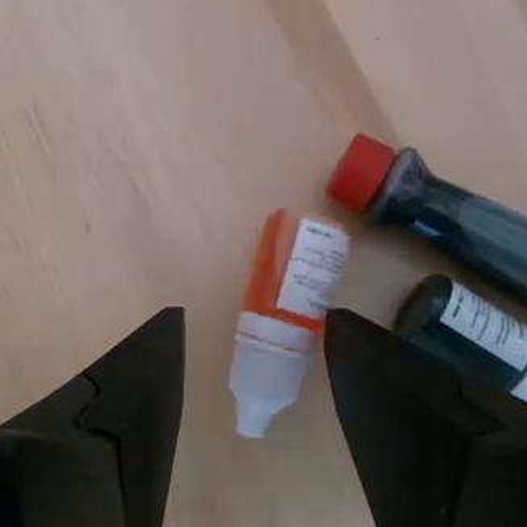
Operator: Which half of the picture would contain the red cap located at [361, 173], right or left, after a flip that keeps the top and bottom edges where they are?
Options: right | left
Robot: left
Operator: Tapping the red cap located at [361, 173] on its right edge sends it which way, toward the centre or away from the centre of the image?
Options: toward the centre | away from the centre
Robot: toward the centre
